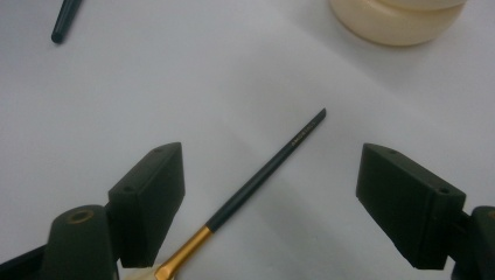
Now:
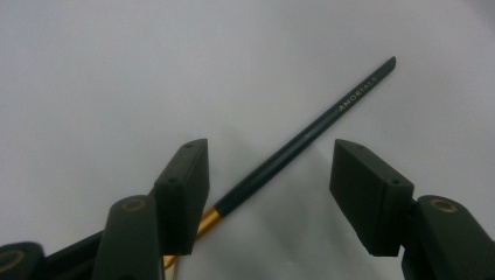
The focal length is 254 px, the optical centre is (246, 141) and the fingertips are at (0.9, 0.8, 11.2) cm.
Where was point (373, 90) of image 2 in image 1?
[313, 131]
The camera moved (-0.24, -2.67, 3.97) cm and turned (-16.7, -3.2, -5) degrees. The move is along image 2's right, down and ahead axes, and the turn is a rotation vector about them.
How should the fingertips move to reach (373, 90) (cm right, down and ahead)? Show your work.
In image 1: (313, 131)
Lens distortion: small
Corrected for the turn = (313, 131) rotated by (16.7, 3.2, 5) degrees = (337, 60)
Shift in x = 337 - 373 = -36 px
Pixels from centre = 337 - 246 = 91 px
Depth = (focal length * move right - pixels from centre * move ahead) / shift = (254 * (-0.24) - 91 * 3.97) / (-36) = (-60.96 - 361.27) / (-36) = -422.23 / (-36) = 11.7 cm
Right of the camera = (x - centre x) * depth / focal length = (373 - 246) * 11.7 / 254 = 5.8 cm
Down from the camera = (y - centre y) * depth / focal length = (90 - 141) * 11.7 / 254 = -2.3 cm
Offset = (right, down, depth) - fingertips = (5.8, -2.3, 11.7) - (0.9, 0.8, 11.2) = (4.9, -3.1, 0.5) cm
Would closing now pinch that exact spot? no
